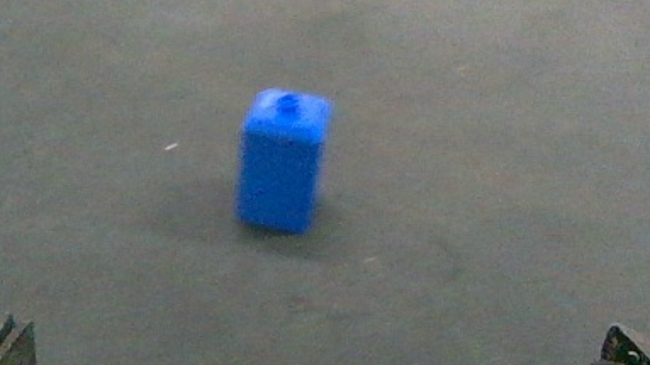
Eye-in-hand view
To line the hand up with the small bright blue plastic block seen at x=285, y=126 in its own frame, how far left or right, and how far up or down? right by 9 millimetres and down by 106 millimetres
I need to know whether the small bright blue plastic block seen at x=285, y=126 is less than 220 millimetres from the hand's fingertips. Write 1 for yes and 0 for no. 0
